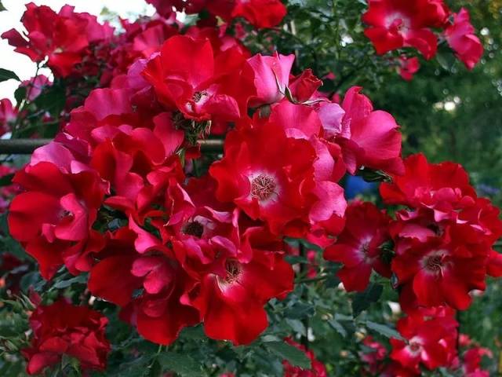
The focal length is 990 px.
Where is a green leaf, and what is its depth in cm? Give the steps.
Pixel: (289, 353)
Edges: (263, 343), (311, 367)
Span in pixels = √((311 - 263)² + (367 - 343)²) = 54 px
Actual span ≈ 4.1 cm
Distance = focal length × actual span / span in pixels = 990 × 4.1 / 54 = 75.2 cm
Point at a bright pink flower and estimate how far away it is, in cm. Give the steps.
Pixel: (274, 180)
Edges: (226, 147), (339, 216)
Span in pixels = √((339 - 226)² + (216 - 147)²) = 132 px
Actual span ≈ 7.9 cm
Distance = focal length × actual span / span in pixels = 990 × 7.9 / 132 = 59.2 cm
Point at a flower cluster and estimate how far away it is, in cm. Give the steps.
Pixel: (206, 215)
Edges: (27, 250), (388, 115)
Span in pixels = √((388 - 27)² + (250 - 115)²) = 385 px
Actual span ≈ 23.1 cm
Distance = focal length × actual span / span in pixels = 990 × 23.1 / 385 = 59.4 cm
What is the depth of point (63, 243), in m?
0.586
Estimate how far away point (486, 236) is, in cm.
68.5
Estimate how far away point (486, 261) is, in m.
0.694
